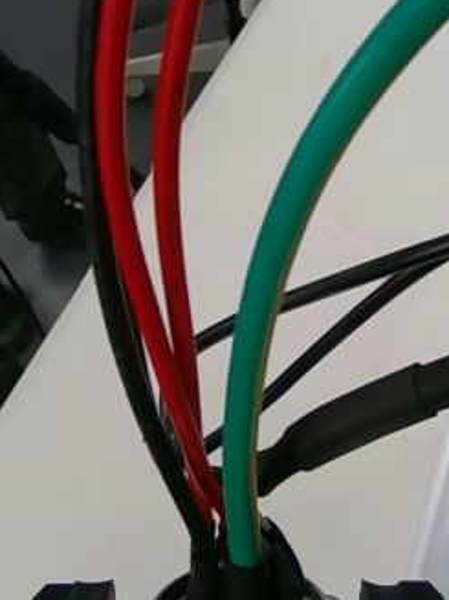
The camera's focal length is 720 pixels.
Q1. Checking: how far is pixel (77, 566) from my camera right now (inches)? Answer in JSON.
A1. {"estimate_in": 13.6}

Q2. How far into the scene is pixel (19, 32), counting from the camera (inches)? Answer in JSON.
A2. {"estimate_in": 78.0}

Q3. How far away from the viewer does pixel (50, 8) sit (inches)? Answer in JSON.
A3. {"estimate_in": 79.5}

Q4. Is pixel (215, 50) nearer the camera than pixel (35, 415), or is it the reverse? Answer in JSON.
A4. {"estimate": "pixel (35, 415)"}

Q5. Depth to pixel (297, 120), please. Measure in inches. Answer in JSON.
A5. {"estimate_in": 19.6}

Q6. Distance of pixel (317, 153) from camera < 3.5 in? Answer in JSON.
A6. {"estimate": true}

